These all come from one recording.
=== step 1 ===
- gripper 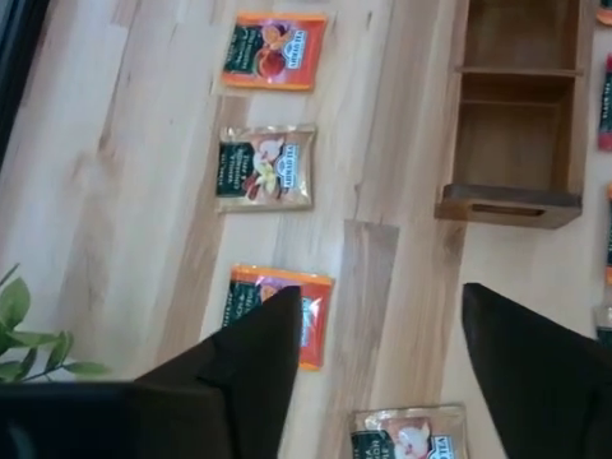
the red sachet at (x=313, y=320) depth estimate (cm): 28.6
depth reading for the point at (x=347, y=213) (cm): 29.2
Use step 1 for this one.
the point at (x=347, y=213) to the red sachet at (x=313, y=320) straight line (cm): 7.8
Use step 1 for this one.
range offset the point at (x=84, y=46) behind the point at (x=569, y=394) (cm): 32.8
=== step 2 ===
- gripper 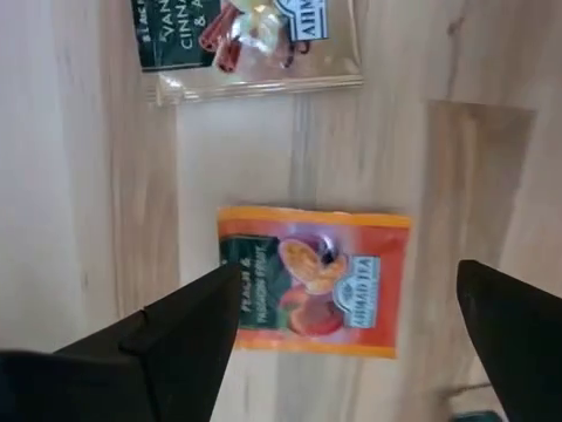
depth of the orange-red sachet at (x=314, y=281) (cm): 15.6
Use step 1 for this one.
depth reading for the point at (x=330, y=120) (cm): 30.8
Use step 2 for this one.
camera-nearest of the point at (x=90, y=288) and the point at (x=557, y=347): point at (x=557, y=347)
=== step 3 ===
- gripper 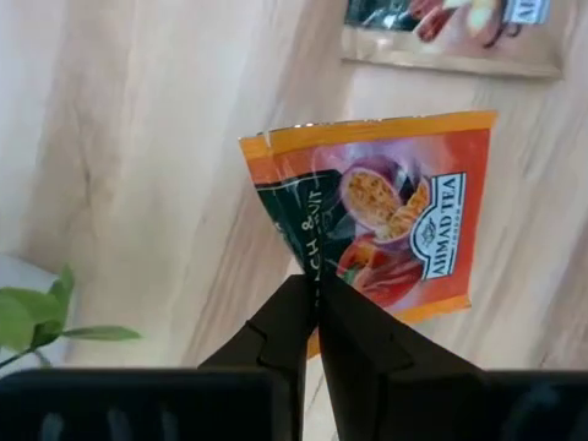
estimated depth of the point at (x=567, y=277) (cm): 14.6
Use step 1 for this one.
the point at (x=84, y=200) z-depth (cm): 35.8
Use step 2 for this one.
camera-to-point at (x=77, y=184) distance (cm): 15.5
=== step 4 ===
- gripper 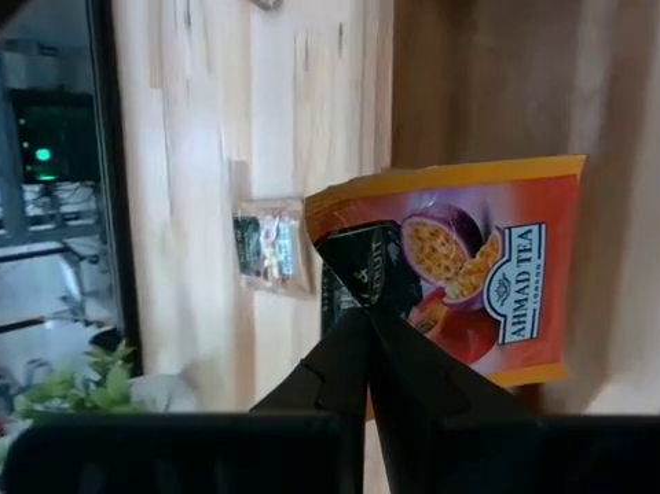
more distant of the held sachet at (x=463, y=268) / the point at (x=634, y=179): point at (x=634, y=179)
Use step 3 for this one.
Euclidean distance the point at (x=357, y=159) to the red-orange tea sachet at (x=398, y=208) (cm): 1.9
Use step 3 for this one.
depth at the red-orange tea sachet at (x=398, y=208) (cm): 10.8
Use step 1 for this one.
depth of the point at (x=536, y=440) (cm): 6.9
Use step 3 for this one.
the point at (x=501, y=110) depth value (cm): 14.2
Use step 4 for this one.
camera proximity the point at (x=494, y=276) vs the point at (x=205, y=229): point at (x=494, y=276)
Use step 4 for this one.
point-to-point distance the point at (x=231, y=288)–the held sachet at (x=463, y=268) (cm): 27.8
